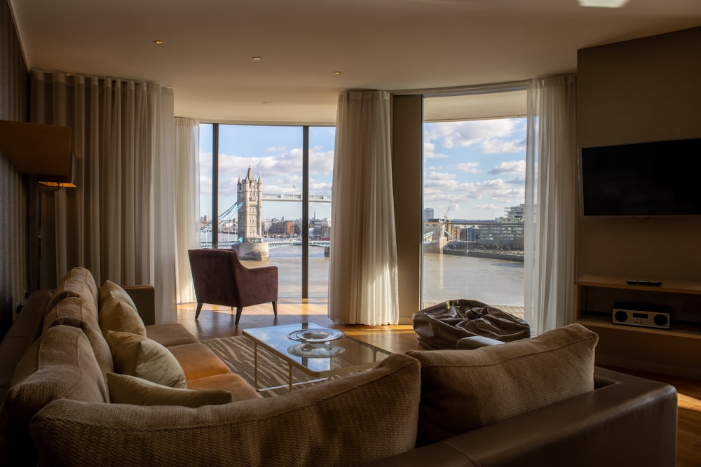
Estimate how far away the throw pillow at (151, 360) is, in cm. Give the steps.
Edges: (107, 331), (186, 387)
True span ≈ 33.1 cm
Apparent span = √((186 − 107)² + (387 − 331)²) = 97 px
Focal length ≈ 480 px
Depth = focal length × true span / apparent span = 480 × 33.1 / 97 = 163.8 cm
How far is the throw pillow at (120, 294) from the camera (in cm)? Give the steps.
Edges: (98, 304), (136, 305)
True span ≈ 21.8 cm
Apparent span = √((136 − 98)² + (305 − 304)²) = 38 px
Depth = focal length × true span / apparent span = 480 × 21.8 / 38 = 275.4 cm
